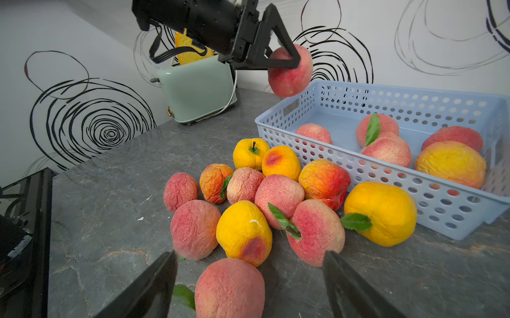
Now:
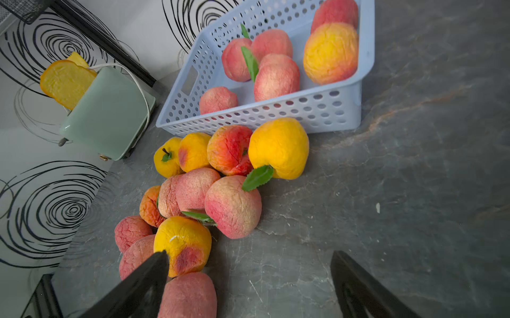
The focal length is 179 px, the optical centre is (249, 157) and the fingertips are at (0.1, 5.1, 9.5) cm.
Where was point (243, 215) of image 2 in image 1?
[335, 246]
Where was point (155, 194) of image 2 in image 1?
[228, 172]
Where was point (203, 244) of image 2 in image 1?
[269, 246]
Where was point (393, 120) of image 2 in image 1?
[499, 256]
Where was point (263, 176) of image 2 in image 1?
[360, 224]
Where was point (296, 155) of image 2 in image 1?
[409, 226]
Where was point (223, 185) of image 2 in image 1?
[325, 207]
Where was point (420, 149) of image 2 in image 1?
out of view
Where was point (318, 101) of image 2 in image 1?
[449, 196]
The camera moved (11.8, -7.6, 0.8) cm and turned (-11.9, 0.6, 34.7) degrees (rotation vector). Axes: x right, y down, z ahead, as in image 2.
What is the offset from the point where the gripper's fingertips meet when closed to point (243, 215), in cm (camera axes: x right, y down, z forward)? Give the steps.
Same point in image 1: (335, 246)
Lens distortion: small
Corrected for the turn = (335, 246) rotated by (11.9, -0.6, -34.7) degrees = (352, 146)
Shift in x = 352 - 243 = 109 px
Pixels from centre = 352 - 249 = 103 px
Depth = (focal length · move right - pixels from centre · move ahead) / shift = (179 · 11.8 - 103 · 0.8) / 109 = (2112.2 - 82.4) / 109 = 2029.8 / 109 = 18.6 cm
Right of the camera ≈ -0.6 cm
Down from the camera ≈ 5.6 cm
From the fingertips = (right, down, depth) - fingertips = (-0.6, 5.6, 18.6) - (0.1, 5.1, 9.5) = (-0.7, 0.5, 9.1) cm
Between the fingers? no
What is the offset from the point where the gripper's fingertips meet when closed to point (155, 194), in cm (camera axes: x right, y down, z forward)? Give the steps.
Same point in image 1: (228, 172)
Lens distortion: small
Corrected for the turn = (228, 172) rotated by (11.9, -0.6, -34.7) degrees = (228, 147)
Shift in x = 228 - 155 = 73 px
Pixels from centre = 228 - 249 = -21 px
Depth = (focal length · move right - pixels from centre · move ahead) / shift = (179 · 11.8 - (-21) · 0.8) / 73 = (2112.2 - (-16.8)) / 73 = 2129 / 73 = 29.2 cm
Right of the camera ≈ -15.3 cm
Down from the camera ≈ 5.5 cm
From the fingertips = (right, down, depth) - fingertips = (-15.3, 5.5, 29.2) - (0.1, 5.1, 9.5) = (-15.4, 0.4, 19.7) cm
Between the fingers? no
